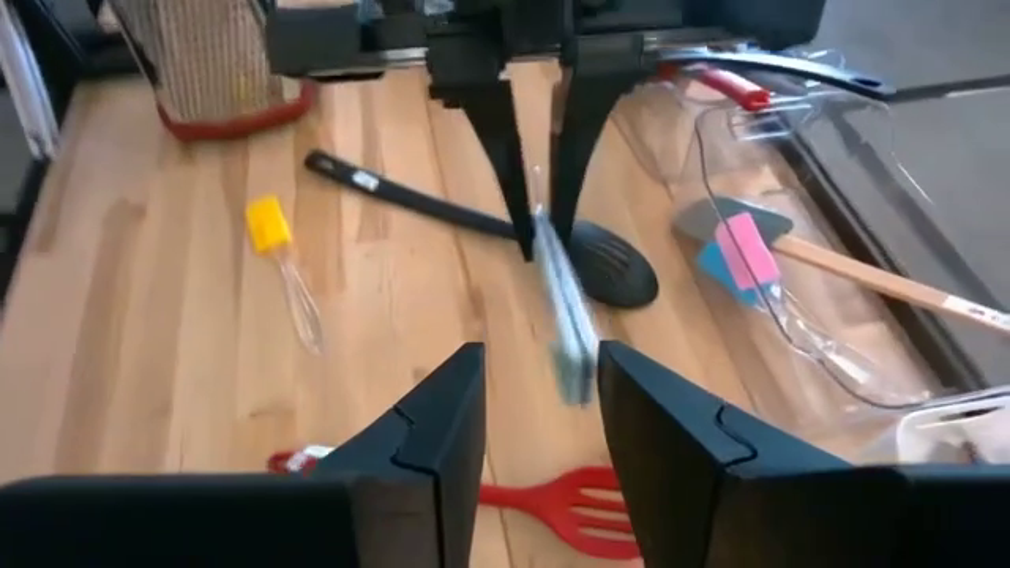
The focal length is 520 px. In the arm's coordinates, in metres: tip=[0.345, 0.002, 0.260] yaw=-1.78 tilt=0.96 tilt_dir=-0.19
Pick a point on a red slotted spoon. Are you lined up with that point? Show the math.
Red slotted spoon: pixel (548, 502)
Going straight down, the gripper lands at: (534, 541)
Gap right in the image ≈ 0.010 m
Gap up in the image ≈ 0.021 m
Image right, in the arm's axes = (cos(yaw), sin(yaw)) = (cos(-1.78), sin(-1.78)) = (-0.208, -0.978)
Image up, in the arm's axes = (-sin(yaw), cos(yaw)) = (0.978, -0.208)
Move = gap right × image right + gap up × image up = 0.010 × (-0.208, -0.978) + 0.021 × (0.978, -0.208) = (0.018, -0.014) m
New position = tip + move = (0.345, 0.002) + (0.018, -0.014) = (0.363, -0.012) m
Distance to move = √(0.018² + (-0.014)²) = 0.023 m
Lined up (within 0.02 m)? 0.023 ≥ 0.02, so no
